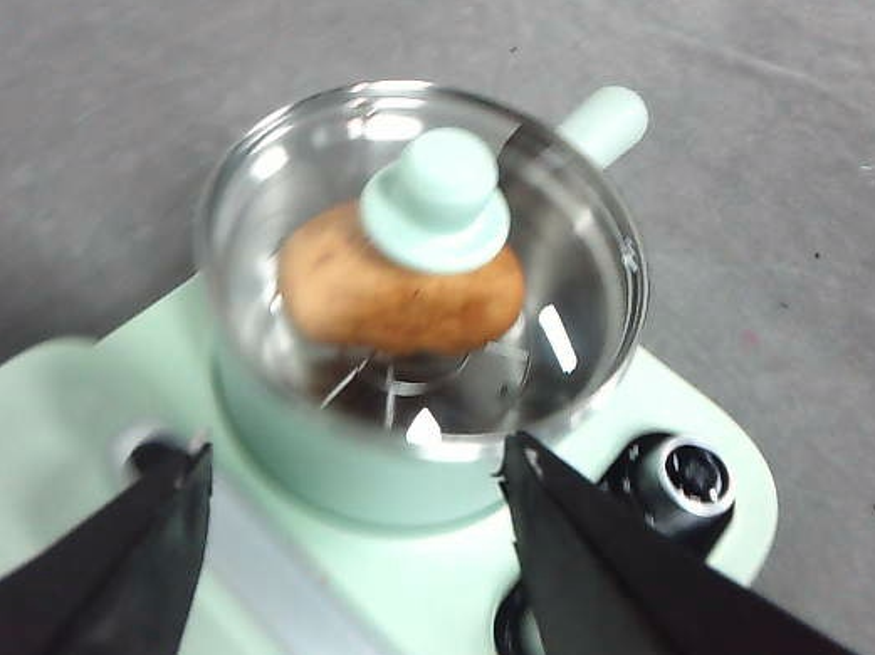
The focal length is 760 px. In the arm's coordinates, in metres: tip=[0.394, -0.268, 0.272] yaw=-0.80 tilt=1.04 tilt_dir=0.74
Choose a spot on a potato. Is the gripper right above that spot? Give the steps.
Potato: at (382, 294)
Where the gripper would land: (341, 643)
Error right in the image ≈ 0.012 m
Error up in the image ≈ 0.110 m
Image right, in the arm's axes = (cos(yaw), sin(yaw)) = (cos(-0.80), sin(-0.80)) = (0.697, -0.717)
Image up, in the arm's axes = (-sin(yaw), cos(yaw)) = (0.717, 0.697)
Move = error right × image right + error up × image up = 0.012 × (0.697, -0.717) + 0.110 × (0.717, 0.697) = (0.087, 0.068) m
Goal = tip + move = (0.394, -0.268) + (0.087, 0.068) = (0.481, -0.200) m
Distance to move = √(0.087² + 0.068²) = 0.110 m
Lined up (within 0.02 m)? 0.110 ≥ 0.02, so no
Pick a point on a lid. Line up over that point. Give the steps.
Lid: at (550, 232)
Where the gripper would land: (341, 643)
Error right in the image ≈ 0.081 m
Error up in the image ≈ 0.151 m
Image right, in the arm's axes = (cos(yaw), sin(yaw)) = (cos(-0.80), sin(-0.80)) = (0.697, -0.717)
Image up, in the arm's axes = (-sin(yaw), cos(yaw)) = (0.717, 0.697)
Move = error right × image right + error up × image up = 0.081 × (0.697, -0.717) + 0.151 × (0.717, 0.697) = (0.165, 0.047) m
Goal = tip + move = (0.394, -0.268) + (0.165, 0.047) = (0.559, -0.221) m
Distance to move = √(0.165² + 0.047²) = 0.172 m
Lined up before the move (within 0.02 m)? 0.172 ≥ 0.02, so no
